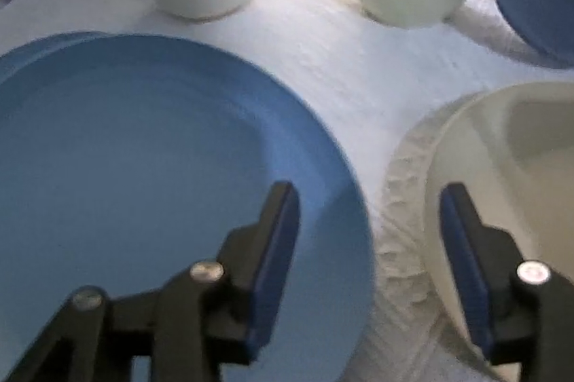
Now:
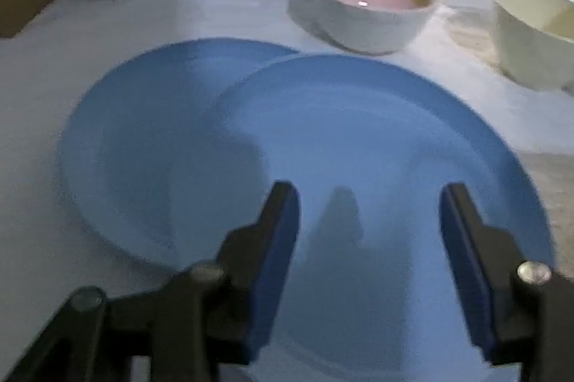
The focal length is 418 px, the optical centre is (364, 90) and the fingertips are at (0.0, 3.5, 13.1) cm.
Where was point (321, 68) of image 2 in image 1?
[99, 51]
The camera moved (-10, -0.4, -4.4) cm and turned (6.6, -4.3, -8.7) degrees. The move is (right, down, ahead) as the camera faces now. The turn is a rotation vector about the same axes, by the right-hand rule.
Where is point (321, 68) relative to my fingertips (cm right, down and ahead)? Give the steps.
In image 1: (99, 51)
Lens distortion: too large to triangulate
Estimated depth: about 22.6 cm
Right of the camera = (x - centre x) * depth / focal length = (321 - 364) * 22.6 / 418 = -2.3 cm
Down from the camera = (y - centre y) * depth / focal length = (68 - 90) * 22.6 / 418 = -1.2 cm
Offset = (right, down, depth) - fingertips = (-2.3, -1.2, 22.6) - (0.0, 3.5, 13.1) = (-2.3, -4.7, 9.5) cm
Is that point where the fingertips would close? no
